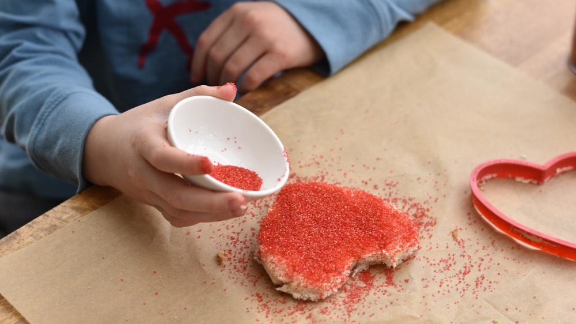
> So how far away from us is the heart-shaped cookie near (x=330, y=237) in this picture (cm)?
about 42.8 cm
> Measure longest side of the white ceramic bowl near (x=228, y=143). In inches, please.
about 2.7 in
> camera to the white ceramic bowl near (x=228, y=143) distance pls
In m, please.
about 0.430 m
